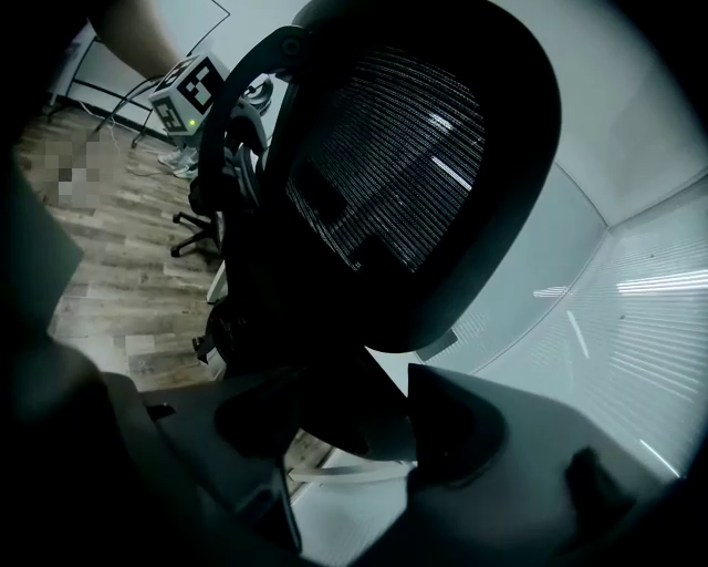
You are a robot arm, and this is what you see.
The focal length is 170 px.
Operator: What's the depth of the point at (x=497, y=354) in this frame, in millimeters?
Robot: 730 mm.
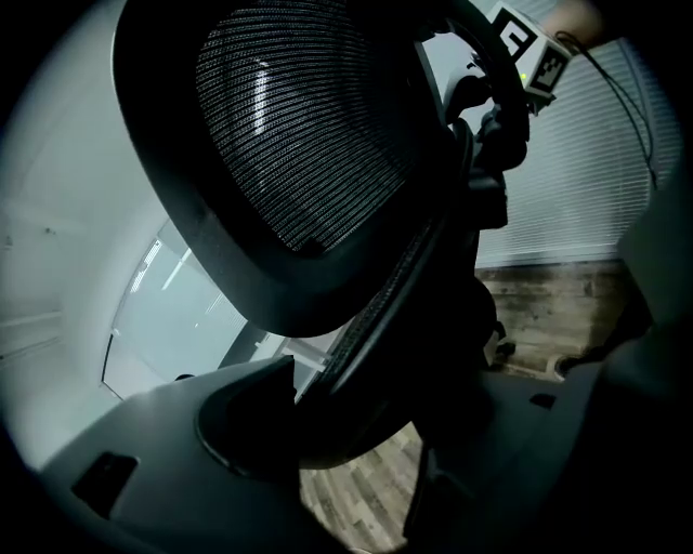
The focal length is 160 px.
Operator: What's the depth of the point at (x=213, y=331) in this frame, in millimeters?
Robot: 1384 mm.
